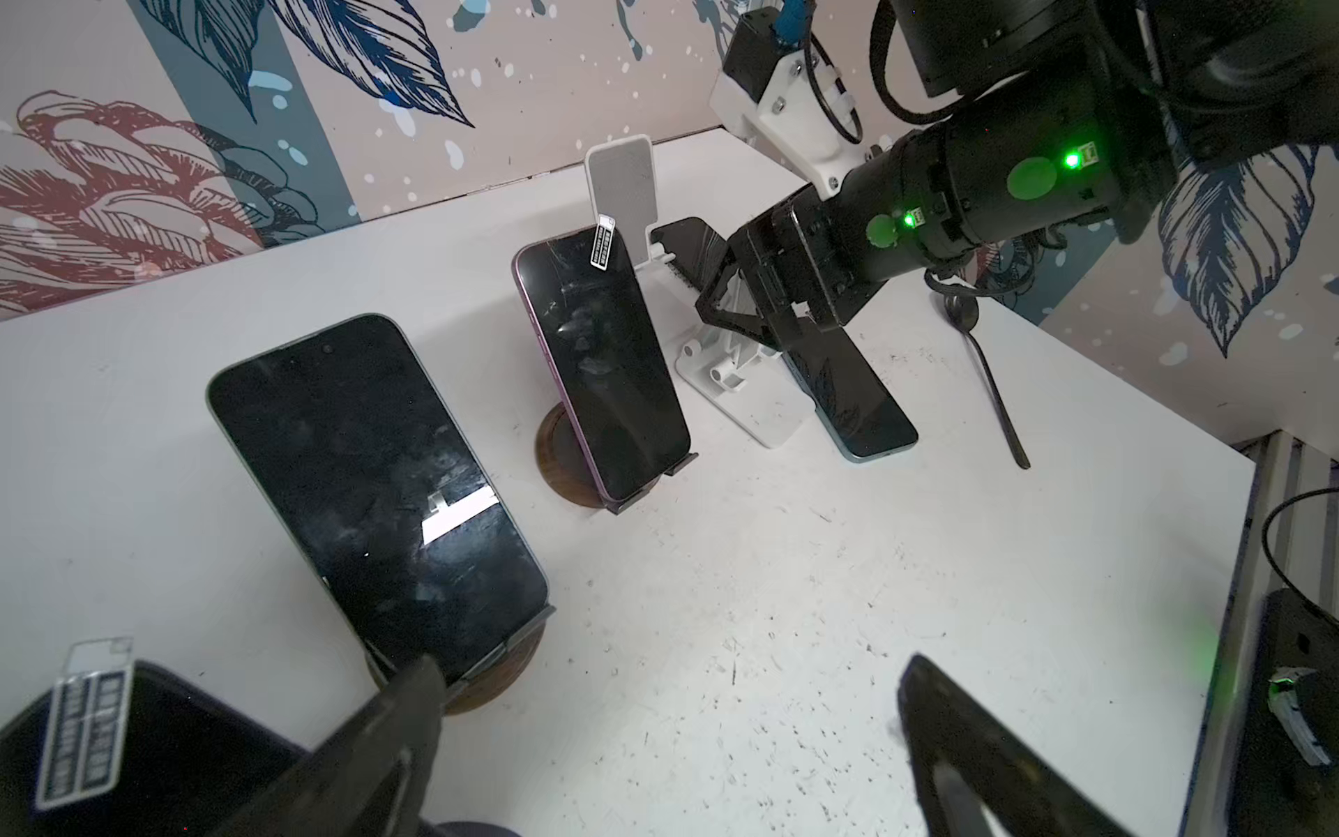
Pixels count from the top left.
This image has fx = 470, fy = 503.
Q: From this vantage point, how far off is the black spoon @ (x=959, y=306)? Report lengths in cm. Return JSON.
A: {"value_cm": 49.4}
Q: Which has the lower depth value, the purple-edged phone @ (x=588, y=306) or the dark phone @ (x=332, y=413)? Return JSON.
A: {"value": "dark phone"}
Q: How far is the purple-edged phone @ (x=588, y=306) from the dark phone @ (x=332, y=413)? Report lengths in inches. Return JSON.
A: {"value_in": 5.2}
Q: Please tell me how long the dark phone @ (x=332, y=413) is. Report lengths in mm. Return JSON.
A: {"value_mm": 145}
